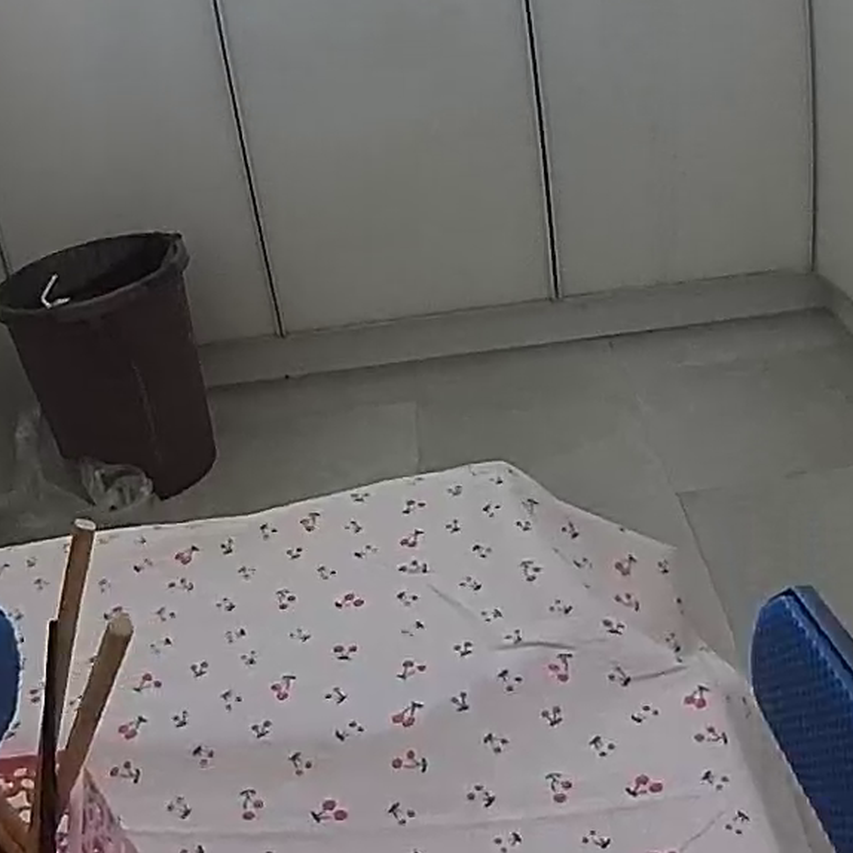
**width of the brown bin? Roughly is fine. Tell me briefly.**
From the image, the width of the brown bin is estimated at 22 cm.

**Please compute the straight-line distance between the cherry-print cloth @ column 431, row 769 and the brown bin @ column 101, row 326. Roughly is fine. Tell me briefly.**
The cherry-print cloth @ column 431, row 769 and the brown bin @ column 101, row 326 are 75 cm apart.

